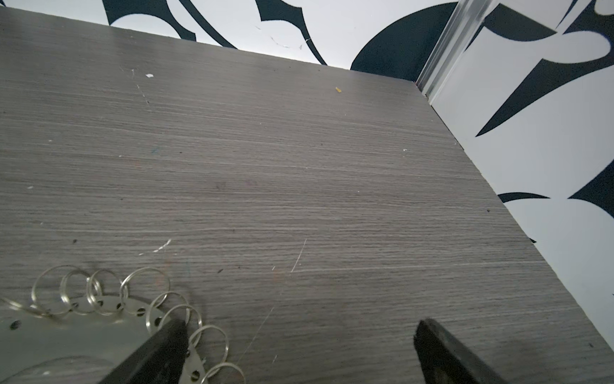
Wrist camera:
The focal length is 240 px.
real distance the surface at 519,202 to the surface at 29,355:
46.3 cm
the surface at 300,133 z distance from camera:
27.1 cm
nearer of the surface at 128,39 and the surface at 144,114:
the surface at 144,114
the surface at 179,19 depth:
35.9 cm
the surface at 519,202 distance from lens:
31.7 cm
